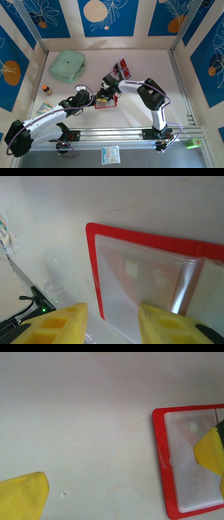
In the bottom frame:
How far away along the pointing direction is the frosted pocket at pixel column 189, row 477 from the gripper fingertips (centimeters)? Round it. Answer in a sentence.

The axial distance from the jaws to the frosted pocket at pixel column 189, row 477 is 6 centimeters.

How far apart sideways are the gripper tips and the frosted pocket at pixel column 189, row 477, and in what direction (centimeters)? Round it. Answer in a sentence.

The horizontal offset in the image from the tool tip to the frosted pocket at pixel column 189, row 477 is 6 centimeters to the right.

